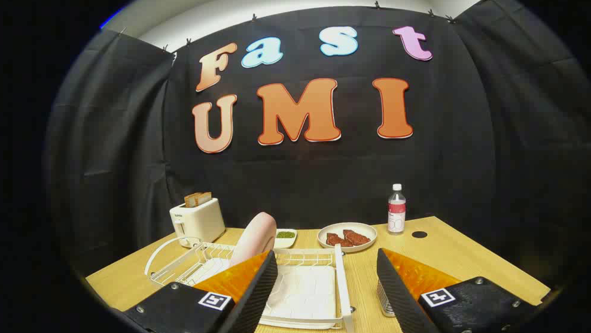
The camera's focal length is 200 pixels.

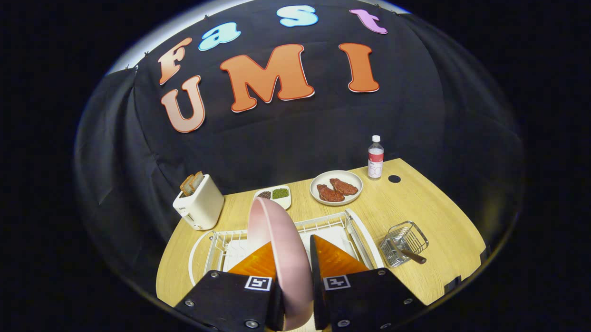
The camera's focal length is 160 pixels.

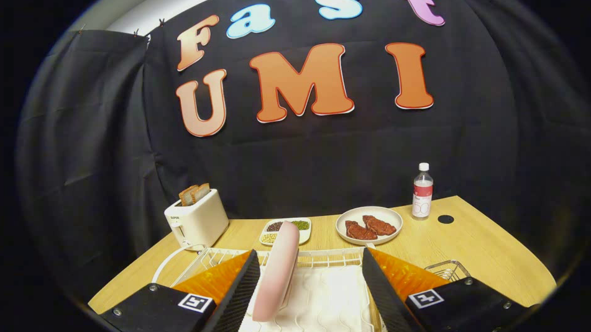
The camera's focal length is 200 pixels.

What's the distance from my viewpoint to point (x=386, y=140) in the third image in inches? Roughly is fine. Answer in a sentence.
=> I'd estimate 25 in.
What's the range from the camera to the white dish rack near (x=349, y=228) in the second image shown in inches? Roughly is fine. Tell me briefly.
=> 14 in or so.
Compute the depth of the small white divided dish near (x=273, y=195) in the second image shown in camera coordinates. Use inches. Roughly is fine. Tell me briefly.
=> Approximately 23 in.
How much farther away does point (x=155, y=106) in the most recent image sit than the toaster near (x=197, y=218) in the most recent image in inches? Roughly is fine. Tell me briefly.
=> 12 in more distance.
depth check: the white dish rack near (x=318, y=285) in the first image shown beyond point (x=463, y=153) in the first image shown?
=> No.
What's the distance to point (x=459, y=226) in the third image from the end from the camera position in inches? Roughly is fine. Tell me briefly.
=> Roughly 24 in from the viewpoint.
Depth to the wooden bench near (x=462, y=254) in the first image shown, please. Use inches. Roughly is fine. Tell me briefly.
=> 12 in, roughly.
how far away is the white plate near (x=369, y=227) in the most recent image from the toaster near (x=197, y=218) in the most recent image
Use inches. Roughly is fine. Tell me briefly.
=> ~19 in
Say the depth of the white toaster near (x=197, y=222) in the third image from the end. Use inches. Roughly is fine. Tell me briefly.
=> 22 in from the camera.
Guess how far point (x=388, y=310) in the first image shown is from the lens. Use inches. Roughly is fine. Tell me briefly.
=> Approximately 8 in.
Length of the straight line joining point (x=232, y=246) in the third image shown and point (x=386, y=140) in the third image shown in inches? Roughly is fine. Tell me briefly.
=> Looks like 25 in.
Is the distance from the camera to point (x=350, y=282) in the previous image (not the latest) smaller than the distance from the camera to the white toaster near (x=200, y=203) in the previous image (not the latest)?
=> Yes.
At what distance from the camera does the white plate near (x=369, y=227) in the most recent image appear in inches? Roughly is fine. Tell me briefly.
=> Roughly 21 in.
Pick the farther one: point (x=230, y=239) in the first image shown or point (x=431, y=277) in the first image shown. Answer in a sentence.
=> Point (x=230, y=239) in the first image shown is more distant.
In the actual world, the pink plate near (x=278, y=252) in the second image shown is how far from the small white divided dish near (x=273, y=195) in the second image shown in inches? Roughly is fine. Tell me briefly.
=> Estimated: 20 in.
